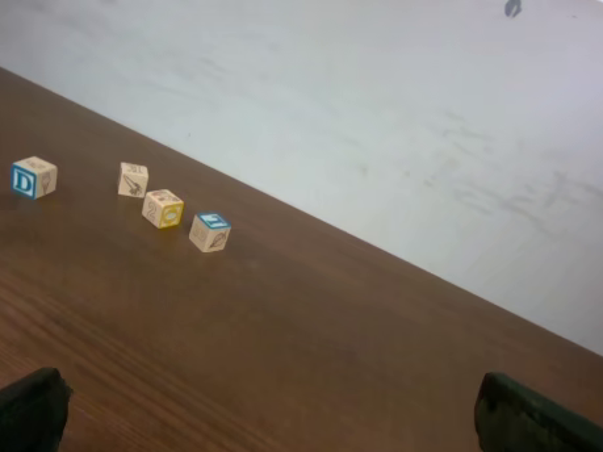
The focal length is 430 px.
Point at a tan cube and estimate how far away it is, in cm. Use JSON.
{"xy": [134, 172], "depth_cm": 49.8}
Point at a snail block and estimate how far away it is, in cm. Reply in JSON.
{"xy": [32, 171], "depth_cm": 42.4}
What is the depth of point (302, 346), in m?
0.39
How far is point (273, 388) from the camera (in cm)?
33.1
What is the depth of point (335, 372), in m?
0.37
